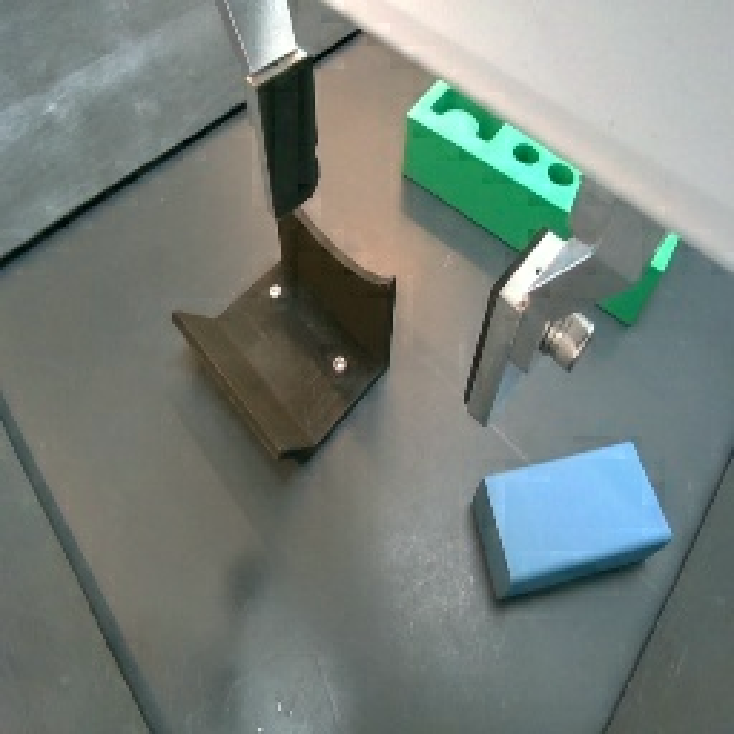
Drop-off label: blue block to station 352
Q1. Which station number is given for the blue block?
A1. 352

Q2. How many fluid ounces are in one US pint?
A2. 16 fluid ounces

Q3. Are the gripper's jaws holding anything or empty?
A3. Empty

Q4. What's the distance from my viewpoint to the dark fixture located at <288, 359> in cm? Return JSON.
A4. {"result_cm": 33.7}

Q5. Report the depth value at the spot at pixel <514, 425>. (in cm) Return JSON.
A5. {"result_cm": 32.2}

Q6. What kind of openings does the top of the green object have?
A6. Round holes and a larger cutout

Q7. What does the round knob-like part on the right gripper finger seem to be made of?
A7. Metal

